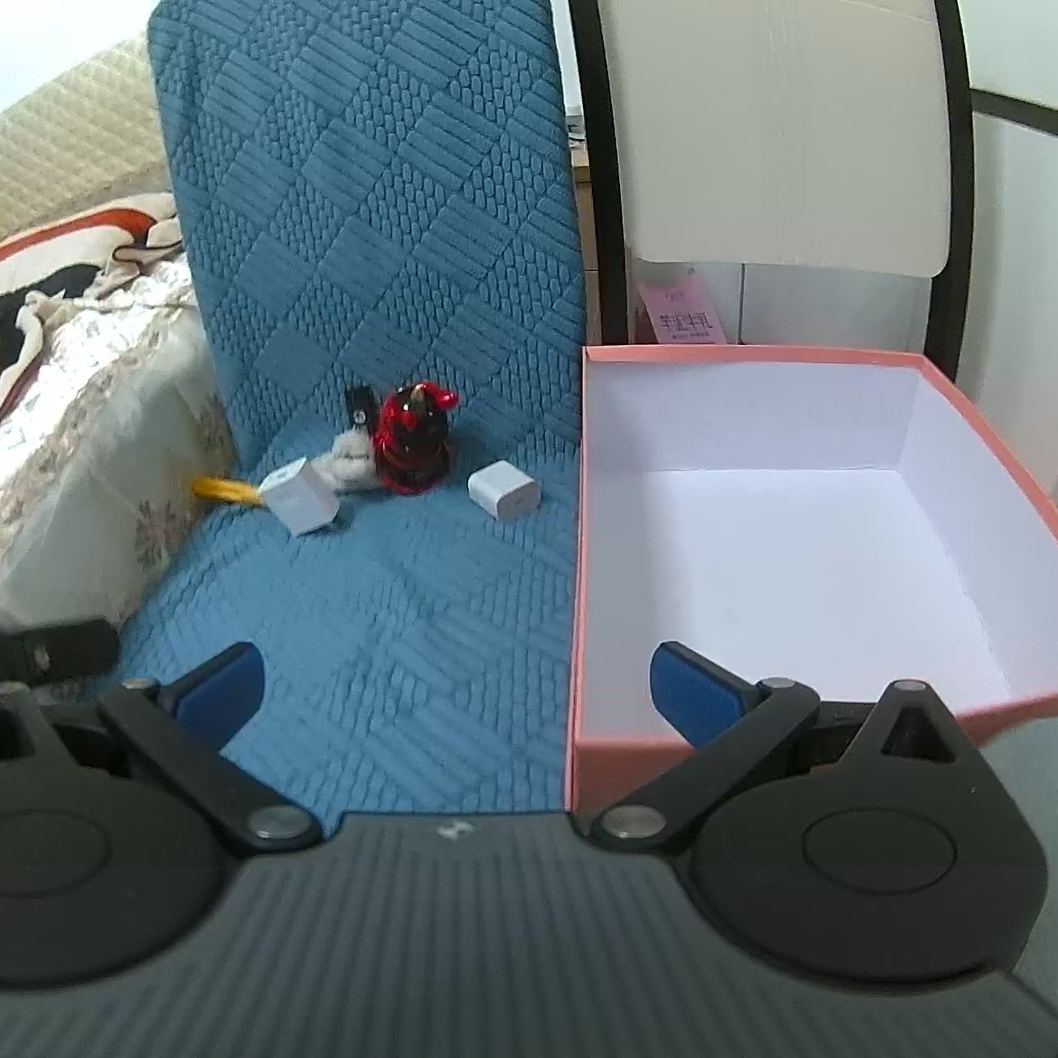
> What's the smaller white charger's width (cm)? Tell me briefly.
Looks like 5.5 centimetres.
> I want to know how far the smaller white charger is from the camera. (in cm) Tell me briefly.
About 47.1 centimetres.
